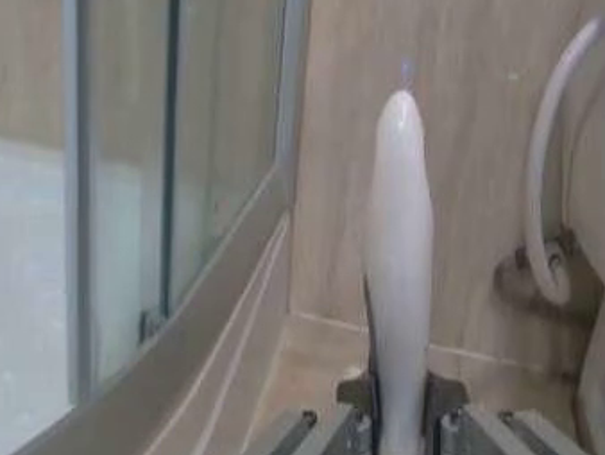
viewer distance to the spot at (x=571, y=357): 0.845 meters
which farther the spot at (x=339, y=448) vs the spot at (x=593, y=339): The spot at (x=593, y=339)
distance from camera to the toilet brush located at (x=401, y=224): 0.173 meters
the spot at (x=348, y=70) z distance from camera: 0.809 meters
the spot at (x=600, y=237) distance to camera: 0.577 meters
